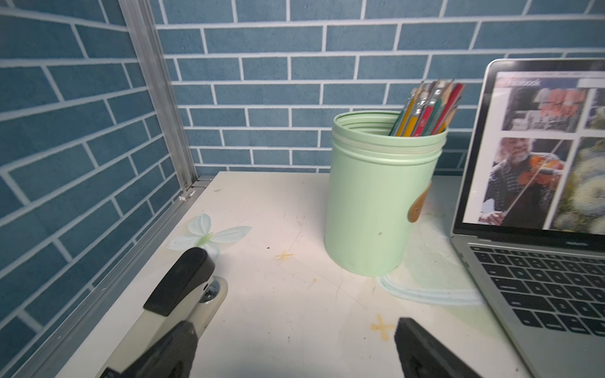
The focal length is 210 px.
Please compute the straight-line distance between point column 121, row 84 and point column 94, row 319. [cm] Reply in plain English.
The segment joining point column 121, row 84 and point column 94, row 319 has a length of 32.7 cm.
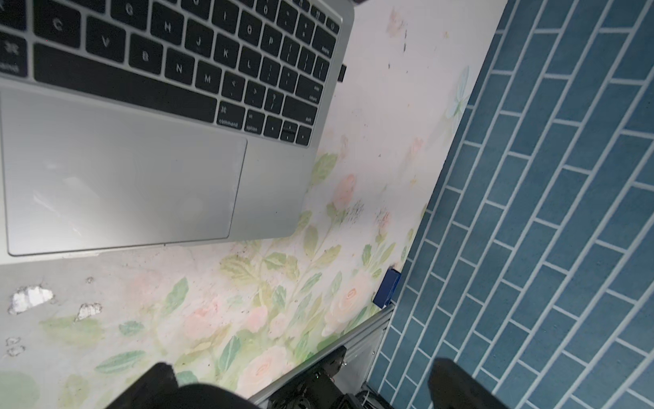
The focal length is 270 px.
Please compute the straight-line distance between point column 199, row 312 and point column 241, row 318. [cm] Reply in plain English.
The segment joining point column 199, row 312 and point column 241, row 318 has a length of 6.2 cm.
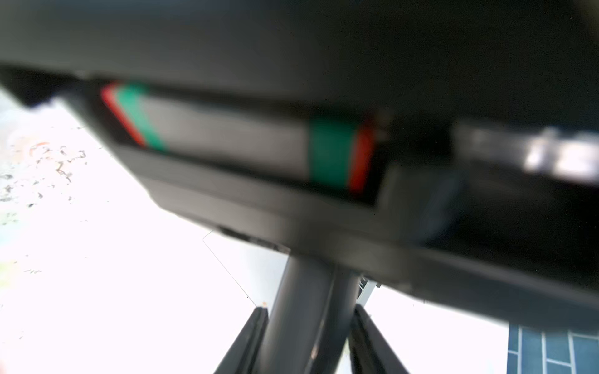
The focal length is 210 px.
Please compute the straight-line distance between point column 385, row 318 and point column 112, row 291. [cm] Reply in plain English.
The segment joining point column 385, row 318 and point column 112, row 291 has a length of 36.7 cm.
